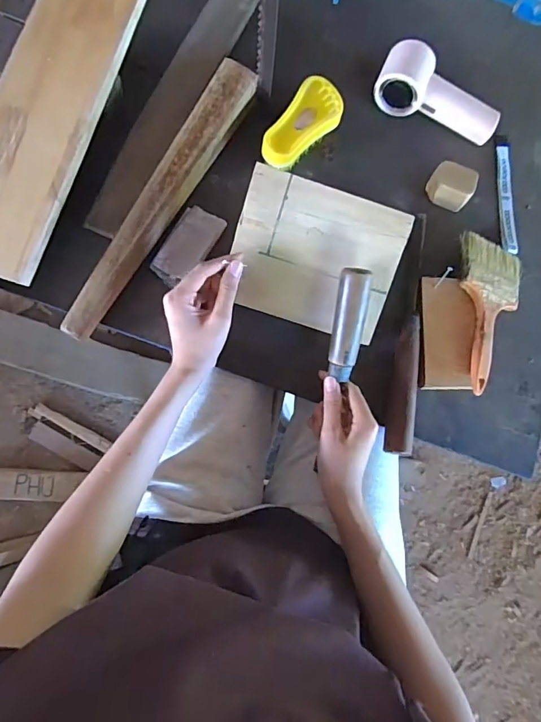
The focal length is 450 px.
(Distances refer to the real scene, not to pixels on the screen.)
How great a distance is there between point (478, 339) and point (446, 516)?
93.2cm

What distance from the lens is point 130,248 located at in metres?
0.486

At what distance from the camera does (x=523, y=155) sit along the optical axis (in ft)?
2.016

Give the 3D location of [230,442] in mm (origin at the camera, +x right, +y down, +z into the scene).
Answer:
(-45, 91, 503)

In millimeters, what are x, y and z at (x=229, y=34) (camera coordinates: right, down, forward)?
(-53, -421, 579)

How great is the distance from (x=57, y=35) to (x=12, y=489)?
986 millimetres

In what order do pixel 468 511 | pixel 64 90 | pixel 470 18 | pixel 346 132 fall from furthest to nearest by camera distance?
pixel 468 511
pixel 470 18
pixel 346 132
pixel 64 90

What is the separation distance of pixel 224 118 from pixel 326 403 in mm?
343

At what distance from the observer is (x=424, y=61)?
21.72 inches

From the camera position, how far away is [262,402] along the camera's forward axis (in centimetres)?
53.8

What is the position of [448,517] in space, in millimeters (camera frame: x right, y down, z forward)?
(509, 446, 1283)

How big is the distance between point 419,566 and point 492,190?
1.040 m

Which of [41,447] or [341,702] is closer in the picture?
[341,702]

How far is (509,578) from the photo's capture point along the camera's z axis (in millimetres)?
1274

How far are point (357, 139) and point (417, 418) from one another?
14.33 inches

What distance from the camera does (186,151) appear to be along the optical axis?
502 millimetres

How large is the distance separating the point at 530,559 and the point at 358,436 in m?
1.171

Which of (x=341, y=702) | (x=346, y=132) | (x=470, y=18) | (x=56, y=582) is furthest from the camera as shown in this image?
(x=470, y=18)

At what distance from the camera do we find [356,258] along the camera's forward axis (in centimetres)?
47.4

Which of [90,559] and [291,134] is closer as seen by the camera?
[90,559]

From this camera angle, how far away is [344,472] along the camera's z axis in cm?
45.1

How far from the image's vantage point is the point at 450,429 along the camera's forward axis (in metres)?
0.532
